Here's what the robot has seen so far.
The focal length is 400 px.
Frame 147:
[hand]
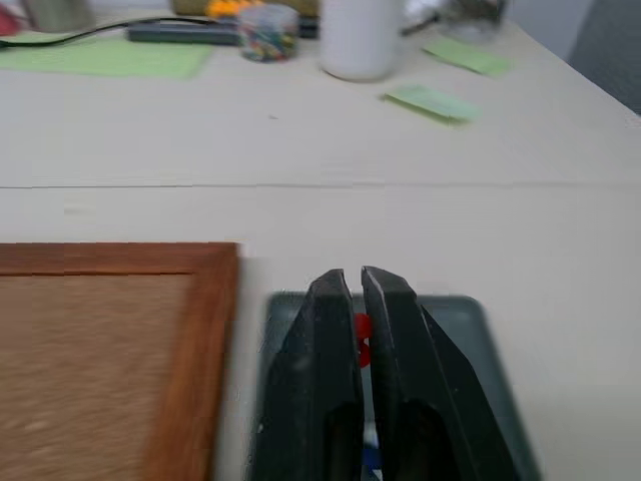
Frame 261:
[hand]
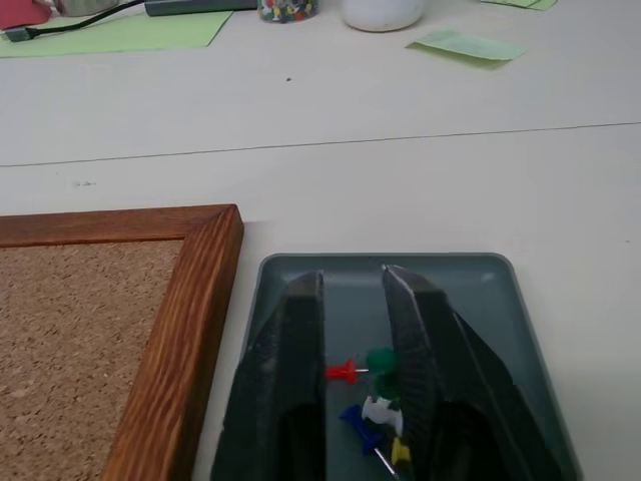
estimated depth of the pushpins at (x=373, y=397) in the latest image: 0.122 m.
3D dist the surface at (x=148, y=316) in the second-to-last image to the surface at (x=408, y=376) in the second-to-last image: 0.130 m.
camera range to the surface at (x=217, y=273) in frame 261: 0.146 m.
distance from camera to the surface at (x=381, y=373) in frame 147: 0.070 m.
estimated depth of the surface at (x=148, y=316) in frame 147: 0.162 m.
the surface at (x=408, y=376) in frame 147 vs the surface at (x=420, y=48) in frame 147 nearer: The surface at (x=408, y=376) in frame 147.
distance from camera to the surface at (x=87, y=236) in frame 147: 0.198 m.
